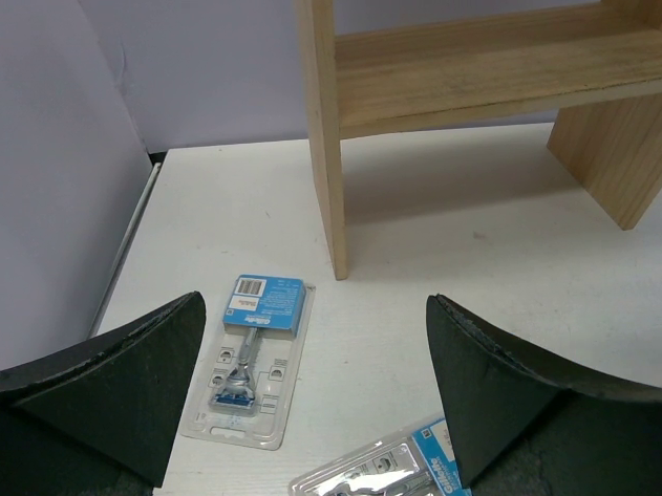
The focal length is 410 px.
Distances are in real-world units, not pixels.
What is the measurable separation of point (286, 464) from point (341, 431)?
58 mm

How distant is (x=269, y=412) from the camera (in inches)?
15.93

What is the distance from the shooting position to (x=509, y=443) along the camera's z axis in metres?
0.082

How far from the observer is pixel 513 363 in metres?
0.085

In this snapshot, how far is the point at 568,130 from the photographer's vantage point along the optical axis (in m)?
0.614

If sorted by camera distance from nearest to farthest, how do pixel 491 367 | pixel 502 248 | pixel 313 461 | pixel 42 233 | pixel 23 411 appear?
pixel 23 411
pixel 491 367
pixel 313 461
pixel 42 233
pixel 502 248

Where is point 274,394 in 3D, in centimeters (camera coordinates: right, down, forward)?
(-5.8, 14.9, 41.7)

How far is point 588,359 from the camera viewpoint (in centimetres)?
42.2

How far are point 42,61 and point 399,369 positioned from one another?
53.8 centimetres

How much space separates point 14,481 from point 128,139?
2.325 feet

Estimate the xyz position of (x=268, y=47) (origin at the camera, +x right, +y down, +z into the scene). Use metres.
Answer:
(-0.094, -0.298, 0.613)

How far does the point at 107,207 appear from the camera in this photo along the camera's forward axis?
1.976ft

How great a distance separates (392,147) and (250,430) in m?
0.491

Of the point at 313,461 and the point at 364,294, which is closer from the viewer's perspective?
the point at 313,461

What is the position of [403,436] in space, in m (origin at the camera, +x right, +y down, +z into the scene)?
(0.068, 0.177, 0.383)

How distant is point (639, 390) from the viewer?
0.065 meters

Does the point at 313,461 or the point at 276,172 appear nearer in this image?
the point at 313,461

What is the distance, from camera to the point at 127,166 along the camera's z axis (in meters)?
0.668

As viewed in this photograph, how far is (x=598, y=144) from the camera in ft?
1.821

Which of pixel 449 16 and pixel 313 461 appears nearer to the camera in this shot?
pixel 313 461

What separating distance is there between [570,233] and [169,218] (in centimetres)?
56.1

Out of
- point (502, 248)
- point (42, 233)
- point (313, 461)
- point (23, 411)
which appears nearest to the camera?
point (23, 411)

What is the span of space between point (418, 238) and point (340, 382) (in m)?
0.225
